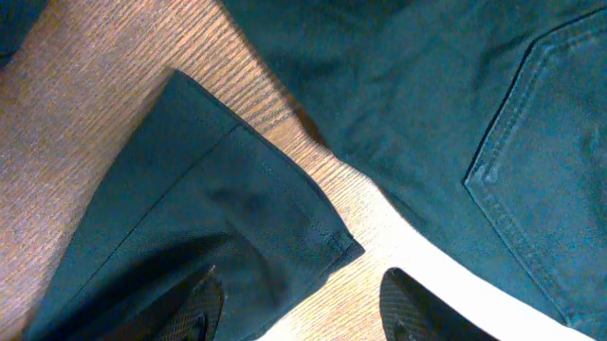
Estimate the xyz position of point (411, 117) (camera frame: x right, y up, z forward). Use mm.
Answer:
(54, 25, 149)

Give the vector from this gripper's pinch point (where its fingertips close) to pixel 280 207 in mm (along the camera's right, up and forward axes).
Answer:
(-11, 14, 75)

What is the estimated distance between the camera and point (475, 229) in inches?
6.64

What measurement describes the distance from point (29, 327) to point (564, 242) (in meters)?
0.319

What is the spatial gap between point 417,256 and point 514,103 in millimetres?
97

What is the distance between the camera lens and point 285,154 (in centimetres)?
16.5

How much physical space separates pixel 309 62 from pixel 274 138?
4.3 cm

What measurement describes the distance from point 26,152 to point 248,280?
0.455 ft

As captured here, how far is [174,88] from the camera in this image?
15.5cm

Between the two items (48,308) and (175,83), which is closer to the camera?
(175,83)

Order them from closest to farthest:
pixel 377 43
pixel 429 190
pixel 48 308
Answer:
pixel 377 43 < pixel 429 190 < pixel 48 308

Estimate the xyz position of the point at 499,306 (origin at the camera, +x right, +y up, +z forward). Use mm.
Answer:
(126, -87, 193)

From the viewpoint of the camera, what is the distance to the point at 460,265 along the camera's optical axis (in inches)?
7.29

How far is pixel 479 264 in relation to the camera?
17.8 cm

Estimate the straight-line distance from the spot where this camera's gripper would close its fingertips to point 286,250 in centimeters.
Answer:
8.1

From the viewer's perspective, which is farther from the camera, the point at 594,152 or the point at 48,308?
the point at 48,308

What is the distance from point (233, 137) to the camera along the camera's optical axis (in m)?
0.161

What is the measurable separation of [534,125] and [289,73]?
4.87 inches

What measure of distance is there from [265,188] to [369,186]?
0.058m

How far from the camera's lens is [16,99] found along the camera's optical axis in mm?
154

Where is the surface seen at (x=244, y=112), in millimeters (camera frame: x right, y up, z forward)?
(-29, 30, 159)

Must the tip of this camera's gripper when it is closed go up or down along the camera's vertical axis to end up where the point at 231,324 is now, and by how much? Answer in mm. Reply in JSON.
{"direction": "down", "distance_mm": 60}

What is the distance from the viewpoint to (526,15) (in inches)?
5.45

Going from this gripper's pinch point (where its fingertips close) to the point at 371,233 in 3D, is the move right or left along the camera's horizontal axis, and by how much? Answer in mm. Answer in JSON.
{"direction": "right", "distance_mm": 41}

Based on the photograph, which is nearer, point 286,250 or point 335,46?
point 335,46

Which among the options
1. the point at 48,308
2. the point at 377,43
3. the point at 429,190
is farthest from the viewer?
the point at 48,308

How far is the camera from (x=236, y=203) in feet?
0.552
